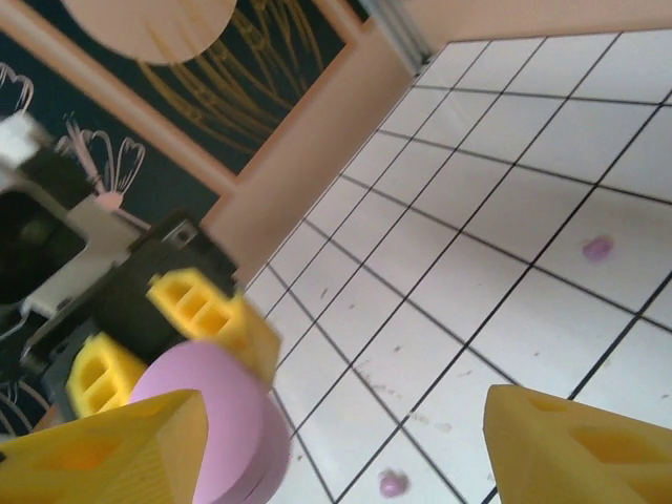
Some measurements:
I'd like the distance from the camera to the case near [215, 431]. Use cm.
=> 11.9 cm
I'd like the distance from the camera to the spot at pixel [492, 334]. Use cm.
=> 38.7 cm
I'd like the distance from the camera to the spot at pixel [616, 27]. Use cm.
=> 48.5 cm
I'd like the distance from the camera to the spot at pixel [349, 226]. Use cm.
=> 62.5 cm
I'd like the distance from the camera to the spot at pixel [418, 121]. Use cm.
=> 65.4 cm
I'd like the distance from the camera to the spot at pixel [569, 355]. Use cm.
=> 33.5 cm
